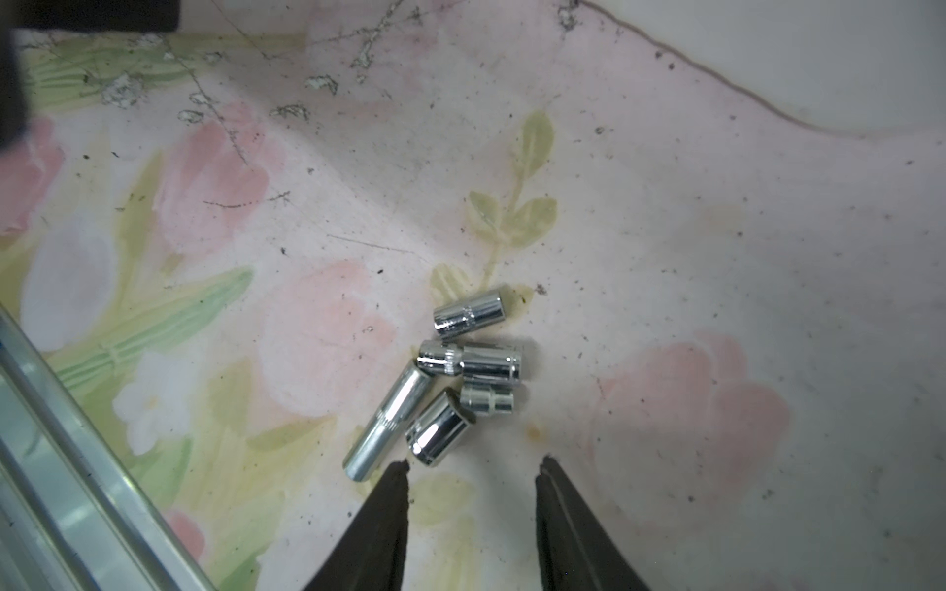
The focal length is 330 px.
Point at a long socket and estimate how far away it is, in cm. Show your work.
Position in the image: (385, 424)
Opposite edges: (351, 478), (422, 370)
Apparent span = sqrt((422 - 351)^2 + (478 - 370)^2) = 129 px
Actual span ≈ 4.6 cm
Depth = focal length * actual span / apparent span = 330 * 4.6 / 129 = 11.8 cm
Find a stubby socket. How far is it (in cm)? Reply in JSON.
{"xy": [439, 434], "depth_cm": 11.5}
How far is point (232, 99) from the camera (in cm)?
16.3
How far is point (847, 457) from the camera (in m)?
0.105
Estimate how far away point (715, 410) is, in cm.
11.3
